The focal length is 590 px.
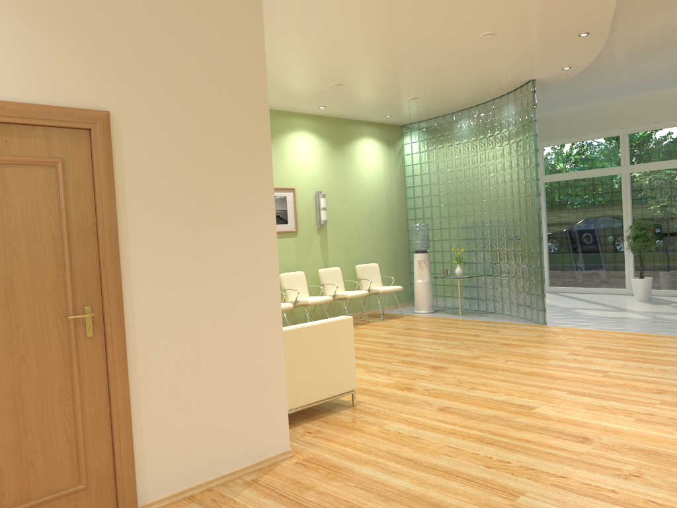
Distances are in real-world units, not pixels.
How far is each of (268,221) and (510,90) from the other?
6062 mm

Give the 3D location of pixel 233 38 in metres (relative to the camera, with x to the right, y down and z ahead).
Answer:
(-0.63, -1.31, 3.55)

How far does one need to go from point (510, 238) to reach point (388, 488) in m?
6.28

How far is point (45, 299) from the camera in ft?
9.22

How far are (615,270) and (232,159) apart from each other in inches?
369

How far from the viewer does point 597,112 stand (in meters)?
10.8

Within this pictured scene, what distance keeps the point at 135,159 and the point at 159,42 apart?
675 millimetres

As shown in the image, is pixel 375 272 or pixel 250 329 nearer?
pixel 250 329

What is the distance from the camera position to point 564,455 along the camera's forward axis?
356 centimetres

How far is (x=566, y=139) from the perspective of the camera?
11.3 metres

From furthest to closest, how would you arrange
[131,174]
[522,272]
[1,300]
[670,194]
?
[670,194]
[522,272]
[131,174]
[1,300]

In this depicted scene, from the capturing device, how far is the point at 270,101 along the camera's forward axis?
27.3 ft

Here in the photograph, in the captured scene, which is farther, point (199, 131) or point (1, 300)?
point (199, 131)

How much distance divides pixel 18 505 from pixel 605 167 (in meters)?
10.7

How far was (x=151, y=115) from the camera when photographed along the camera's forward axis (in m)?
3.18

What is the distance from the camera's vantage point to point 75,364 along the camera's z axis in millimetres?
2892

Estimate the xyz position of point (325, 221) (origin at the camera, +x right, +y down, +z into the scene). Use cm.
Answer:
(-21, -51, 936)

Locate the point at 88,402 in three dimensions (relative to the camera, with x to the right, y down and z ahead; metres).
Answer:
(-1.25, 0.74, 2.94)

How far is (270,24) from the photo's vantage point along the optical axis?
5304 millimetres

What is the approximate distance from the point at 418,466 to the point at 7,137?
283cm

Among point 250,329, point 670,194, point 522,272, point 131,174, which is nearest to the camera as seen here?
point 131,174

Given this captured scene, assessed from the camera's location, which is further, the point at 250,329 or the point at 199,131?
the point at 250,329

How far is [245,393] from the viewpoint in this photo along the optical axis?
357cm
